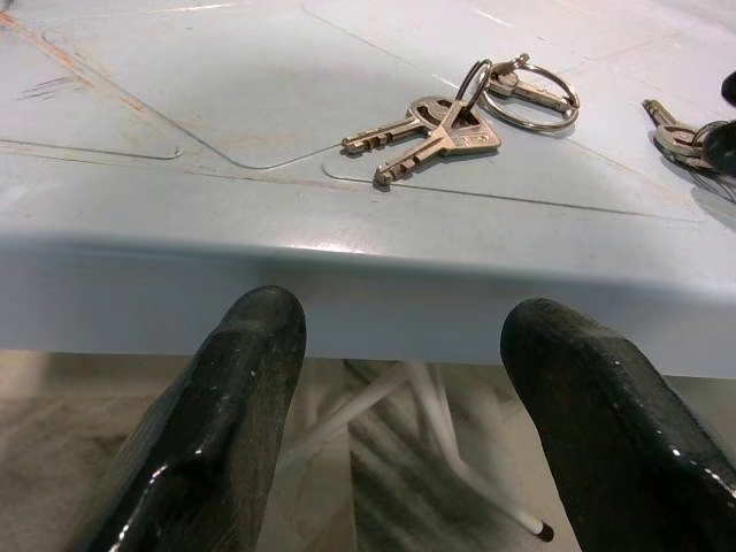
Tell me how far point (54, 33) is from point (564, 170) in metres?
0.183

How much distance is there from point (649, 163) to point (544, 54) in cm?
9.9

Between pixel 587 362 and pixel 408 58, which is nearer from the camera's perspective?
pixel 587 362

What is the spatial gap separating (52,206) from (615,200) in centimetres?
16.3

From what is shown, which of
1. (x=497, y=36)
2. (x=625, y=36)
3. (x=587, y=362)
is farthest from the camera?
(x=625, y=36)

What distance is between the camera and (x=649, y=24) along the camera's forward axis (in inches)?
13.49

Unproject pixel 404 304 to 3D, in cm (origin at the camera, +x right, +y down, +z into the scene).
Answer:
(0.8, 0.8, 12.0)

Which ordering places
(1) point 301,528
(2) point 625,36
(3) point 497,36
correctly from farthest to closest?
(1) point 301,528 > (2) point 625,36 > (3) point 497,36

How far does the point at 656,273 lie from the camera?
0.433ft

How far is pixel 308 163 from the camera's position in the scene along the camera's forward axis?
136mm

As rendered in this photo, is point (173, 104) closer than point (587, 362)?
No

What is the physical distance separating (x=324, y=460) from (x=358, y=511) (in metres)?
0.101

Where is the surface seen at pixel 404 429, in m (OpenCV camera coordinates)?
(0.058, 0.297, 0.875)

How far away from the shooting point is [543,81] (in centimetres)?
21.2

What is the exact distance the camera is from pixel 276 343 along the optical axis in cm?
7.8

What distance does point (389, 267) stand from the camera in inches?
4.48

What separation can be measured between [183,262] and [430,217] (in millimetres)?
65

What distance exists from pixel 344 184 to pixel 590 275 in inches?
2.83

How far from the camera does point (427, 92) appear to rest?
0.185m

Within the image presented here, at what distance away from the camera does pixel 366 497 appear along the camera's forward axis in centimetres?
80.5

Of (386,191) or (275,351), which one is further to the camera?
(386,191)

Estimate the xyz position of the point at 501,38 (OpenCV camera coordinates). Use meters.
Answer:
(0.069, -0.125, 0.250)

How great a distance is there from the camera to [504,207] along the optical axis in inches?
5.50
